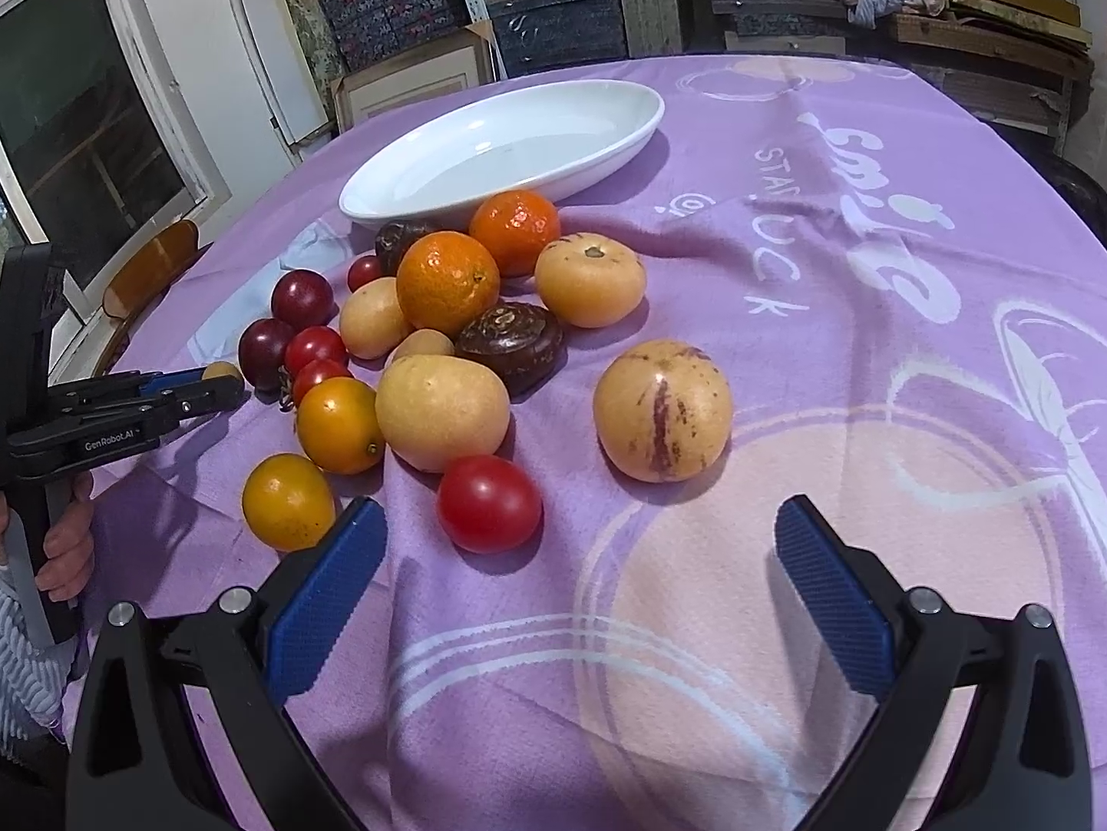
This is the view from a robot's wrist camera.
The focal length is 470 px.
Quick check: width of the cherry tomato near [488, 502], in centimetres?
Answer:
3.3 centimeters.
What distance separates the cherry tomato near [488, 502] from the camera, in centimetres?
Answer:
12.9 centimeters.
